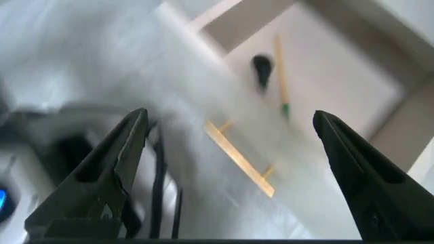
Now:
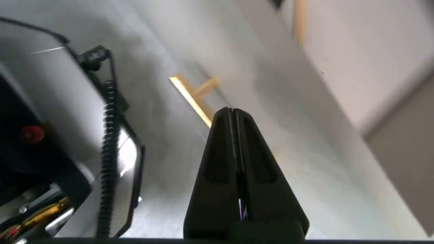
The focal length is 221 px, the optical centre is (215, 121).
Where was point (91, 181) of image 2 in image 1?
[143, 218]
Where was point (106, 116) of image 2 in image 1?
[156, 164]
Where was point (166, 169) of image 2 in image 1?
[198, 222]
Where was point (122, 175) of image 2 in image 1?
[165, 212]
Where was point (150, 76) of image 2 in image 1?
[183, 141]
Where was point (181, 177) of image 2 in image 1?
[211, 230]
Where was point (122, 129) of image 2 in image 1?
[166, 174]
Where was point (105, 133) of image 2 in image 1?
[155, 177]
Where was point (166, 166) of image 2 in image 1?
[197, 219]
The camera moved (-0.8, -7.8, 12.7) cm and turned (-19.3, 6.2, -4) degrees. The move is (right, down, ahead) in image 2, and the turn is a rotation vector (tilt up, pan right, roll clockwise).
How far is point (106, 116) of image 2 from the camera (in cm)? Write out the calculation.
Same point in image 1: (156, 164)
Lens distortion: small
Without the rotation = (156, 164) rotated by (19.3, -6.2, 4) degrees = (129, 84)
Disparity in y = 84 - 116 = -32 px
Pixels from centre = 84 - 121 = -37 px
Depth = (focal length * move down - pixels from centre * move ahead) / disparity = (221 * (-7.8) - (-37) * 12.7) / (-32) = (-1723.8 - (-469.9)) / (-32) = -1253.9 / (-32) = 39.2 cm
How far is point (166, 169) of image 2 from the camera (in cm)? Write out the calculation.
Same point in image 1: (198, 222)
Lens distortion: small
Without the rotation = (198, 222) rotated by (19.3, -6.2, 4) degrees = (172, 140)
Disparity in y = 140 - 169 = -29 px
Pixels from centre = 140 - 121 = 19 px
Depth = (focal length * move down - pixels from centre * move ahead) / disparity = (221 * (-7.8) - 19 * 12.7) / (-29) = (-1723.8 - 241.3) / (-29) = -1965.1 / (-29) = 67.8 cm
